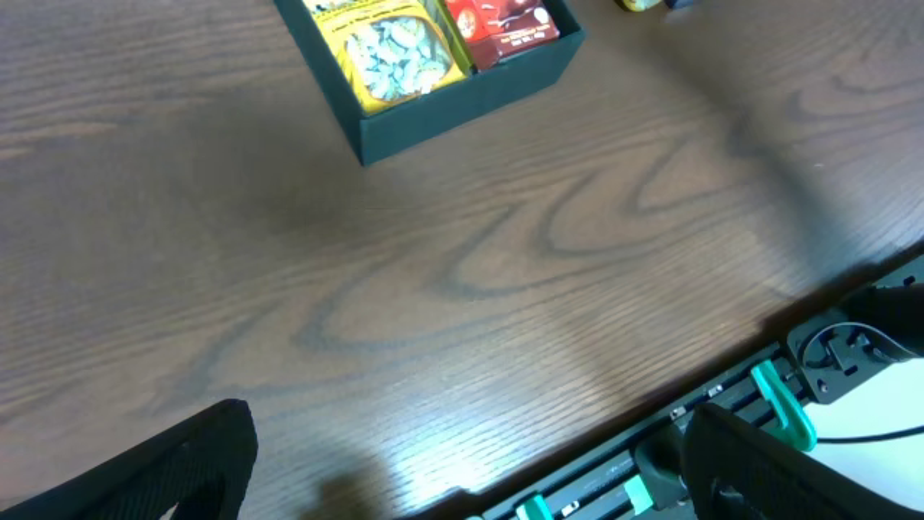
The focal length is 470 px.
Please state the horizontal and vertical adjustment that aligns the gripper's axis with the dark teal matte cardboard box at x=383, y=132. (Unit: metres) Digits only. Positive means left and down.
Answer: (0.064, -0.001)
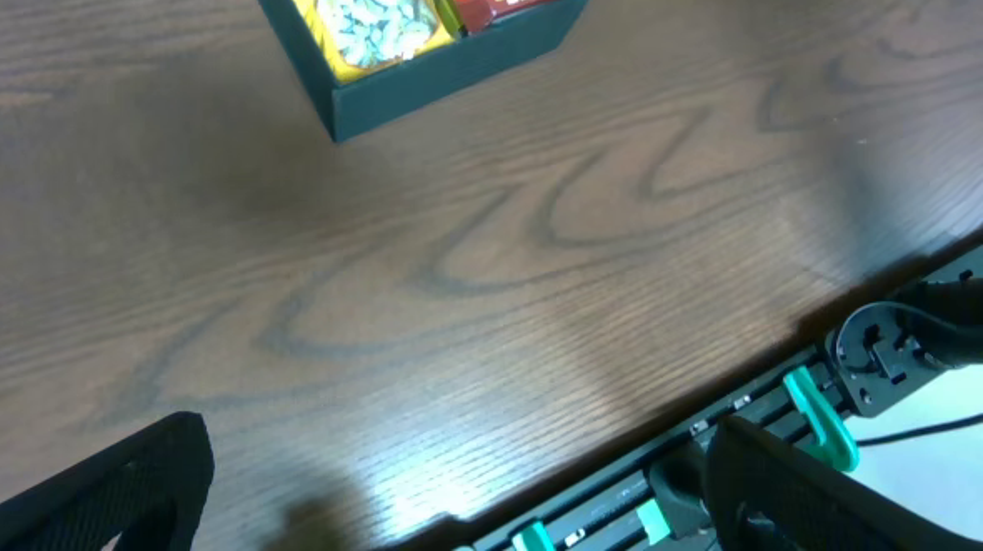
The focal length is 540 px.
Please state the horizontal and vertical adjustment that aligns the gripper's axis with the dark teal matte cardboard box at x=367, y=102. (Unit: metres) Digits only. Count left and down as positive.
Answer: (0.058, -0.003)
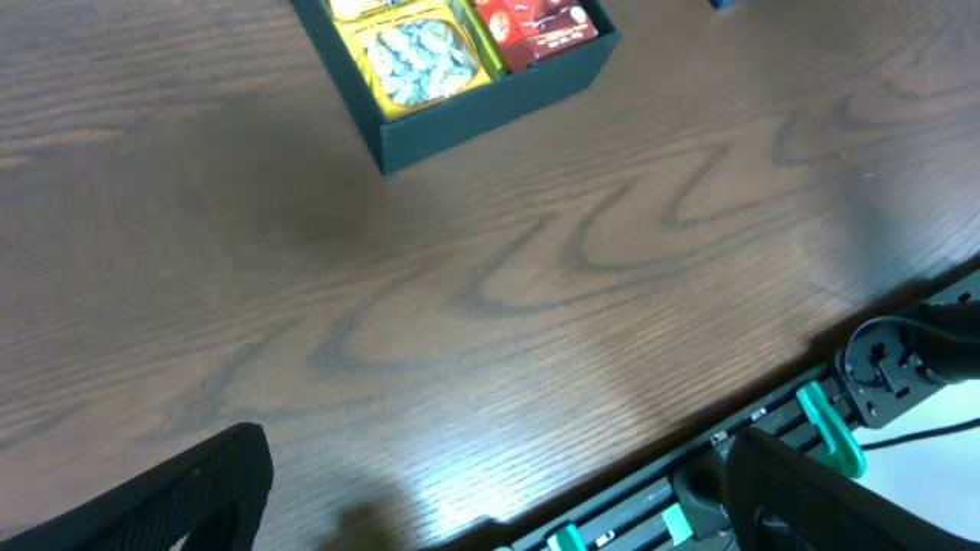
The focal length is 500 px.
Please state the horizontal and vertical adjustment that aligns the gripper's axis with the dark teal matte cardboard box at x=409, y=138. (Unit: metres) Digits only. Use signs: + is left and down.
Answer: (0.061, -0.004)
